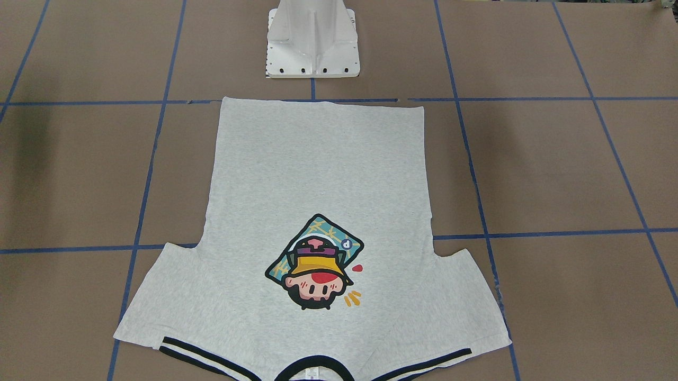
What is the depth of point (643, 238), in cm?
87.9
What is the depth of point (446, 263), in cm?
81.8
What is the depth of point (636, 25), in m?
1.191
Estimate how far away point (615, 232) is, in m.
0.880
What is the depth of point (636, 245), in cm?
86.6
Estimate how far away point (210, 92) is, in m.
1.004
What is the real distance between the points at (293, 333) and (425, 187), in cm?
45.7
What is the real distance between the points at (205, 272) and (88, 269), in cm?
25.1
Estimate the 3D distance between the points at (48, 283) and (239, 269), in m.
0.399
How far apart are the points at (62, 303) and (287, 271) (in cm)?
46.2
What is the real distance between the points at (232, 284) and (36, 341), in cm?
38.9
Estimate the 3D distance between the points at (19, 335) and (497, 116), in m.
1.213
